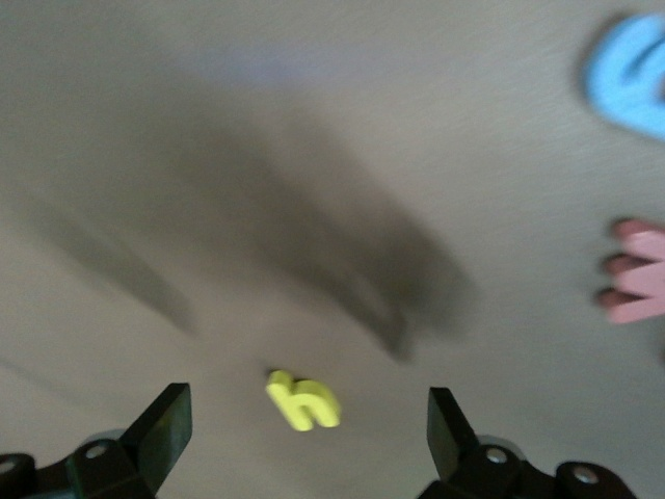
Depth reading at the spot at <168, 46>?
Answer: Roughly 4.8 inches from the viewpoint.
Which is nearest the camera out of the spot at <163, 269> and the spot at <300, 198>?
Answer: That's the spot at <300, 198>.
Of the spot at <396, 468> and the spot at <547, 205>, which is a longer way from the camera?
Answer: Probably the spot at <396, 468>.
Compute the depth of the spot at <458, 397> in camera coordinates.
Answer: The spot at <458, 397> sits about 7.0 inches away.
What's the as-the-crow-flies distance from the spot at <300, 198> to the spot at <396, 468>?
Answer: Looks like 6.1 inches.
